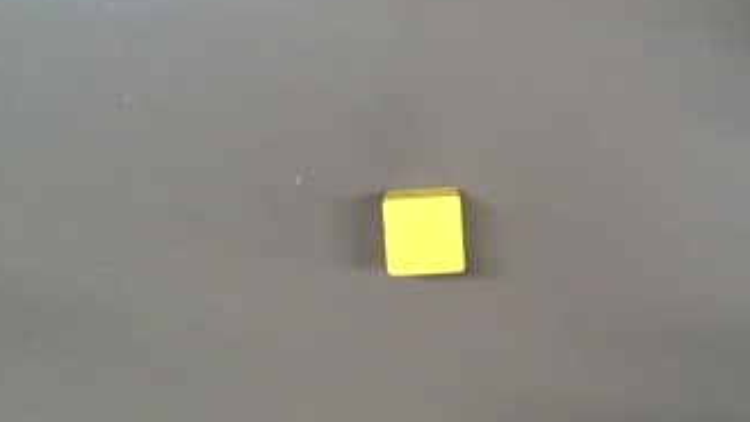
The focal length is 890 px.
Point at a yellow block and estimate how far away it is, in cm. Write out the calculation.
Pixel: (420, 217)
Opposite edges: (421, 191), (426, 275)
Span in the image = √((426 − 421)² + (275 − 191)²) = 84 px
True span ≈ 5.5 cm
Distance = focal length × true span ÷ span in the image = 890 × 5.5 ÷ 84 = 58.3 cm
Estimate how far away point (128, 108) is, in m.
0.605
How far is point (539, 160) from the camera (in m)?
0.604
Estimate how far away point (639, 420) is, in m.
0.622
